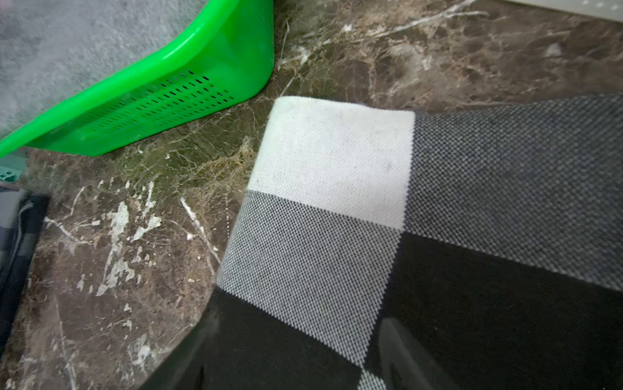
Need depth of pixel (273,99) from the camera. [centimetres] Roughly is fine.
23 cm
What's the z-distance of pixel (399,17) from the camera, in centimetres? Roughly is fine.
20 cm
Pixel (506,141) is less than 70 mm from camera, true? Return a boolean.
false
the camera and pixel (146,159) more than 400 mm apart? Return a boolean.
false
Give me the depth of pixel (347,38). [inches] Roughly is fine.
9 in
